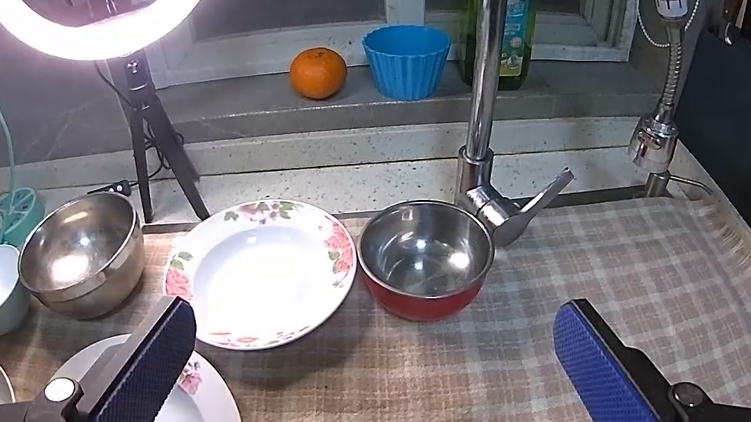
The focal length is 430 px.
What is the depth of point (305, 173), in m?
0.574
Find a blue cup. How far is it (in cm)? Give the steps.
Pixel: (423, 59)
Endpoints: (369, 62), (445, 62)
Apparent span = 445 - 369 = 76 px
True span ≈ 9.4 cm
Distance from the camera = focal length × true span / apparent span = 430 × 9.4 / 76 = 53.2 cm
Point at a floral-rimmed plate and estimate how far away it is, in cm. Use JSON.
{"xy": [265, 271], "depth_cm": 40.2}
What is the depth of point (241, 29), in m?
0.599
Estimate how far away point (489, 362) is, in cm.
31.7
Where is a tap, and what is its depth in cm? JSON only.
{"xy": [657, 134], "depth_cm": 35.6}
